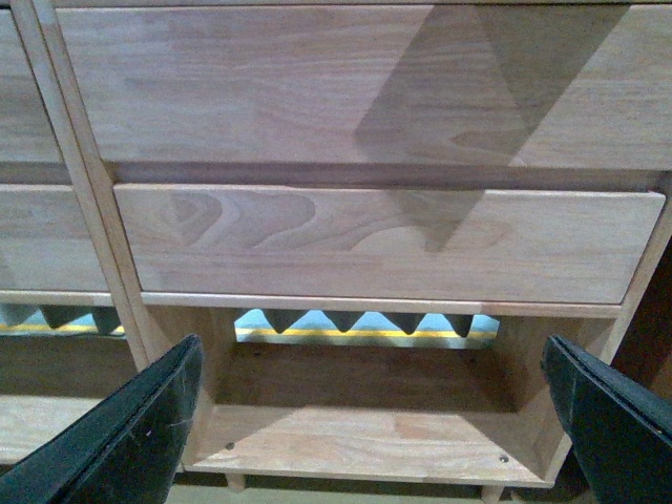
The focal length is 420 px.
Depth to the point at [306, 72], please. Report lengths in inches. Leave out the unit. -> 13.8
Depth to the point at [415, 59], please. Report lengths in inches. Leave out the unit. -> 13.4
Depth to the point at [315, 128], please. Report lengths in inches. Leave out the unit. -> 14.8
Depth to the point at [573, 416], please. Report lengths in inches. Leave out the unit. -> 3.5
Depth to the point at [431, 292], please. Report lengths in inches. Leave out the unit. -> 18.4
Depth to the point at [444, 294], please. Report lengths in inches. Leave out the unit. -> 18.4
